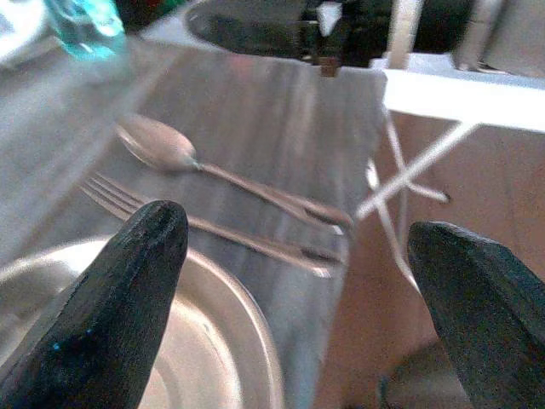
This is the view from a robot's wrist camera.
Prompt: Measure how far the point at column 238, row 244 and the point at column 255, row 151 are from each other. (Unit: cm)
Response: Around 9.2 centimetres.

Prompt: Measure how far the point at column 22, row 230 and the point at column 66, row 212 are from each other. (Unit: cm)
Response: Around 2.7 centimetres.

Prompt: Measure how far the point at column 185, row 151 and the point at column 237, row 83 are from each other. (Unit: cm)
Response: Around 11.6 centimetres.

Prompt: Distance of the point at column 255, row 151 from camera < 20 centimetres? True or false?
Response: False

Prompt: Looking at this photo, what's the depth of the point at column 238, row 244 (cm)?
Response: 21.3 centimetres from the camera.

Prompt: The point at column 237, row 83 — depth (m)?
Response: Roughly 0.352 metres from the viewpoint.

